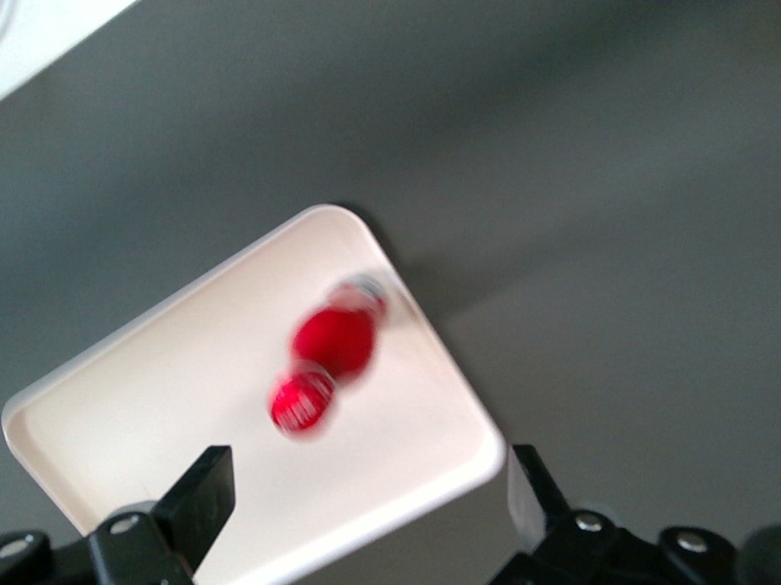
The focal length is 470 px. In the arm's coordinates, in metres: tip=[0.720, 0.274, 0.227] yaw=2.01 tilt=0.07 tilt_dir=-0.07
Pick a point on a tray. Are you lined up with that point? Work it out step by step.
Tray: at (147, 439)
Where the gripper would land: (395, 303)
Gap right in the image ~ -0.226 m
Gap up in the image ~ -0.121 m
Image right, in the arm's axes = (cos(yaw), sin(yaw)) = (cos(2.01), sin(2.01)) = (-0.425, 0.905)
Image up, in the arm's axes = (-sin(yaw), cos(yaw)) = (-0.905, -0.425)
Move = gap right * image right + gap up * image up = -0.226 * (-0.425, 0.905) + (-0.121) * (-0.905, -0.425) = (0.206, -0.153) m
Goal = tip + move = (0.720, 0.274) + (0.206, -0.153) = (0.926, 0.121) m
Distance to move = sqrt(0.206**2 + (-0.153)**2) = 0.257 m
Lined up (within 0.02 m)? 0.257 >= 0.02, so no
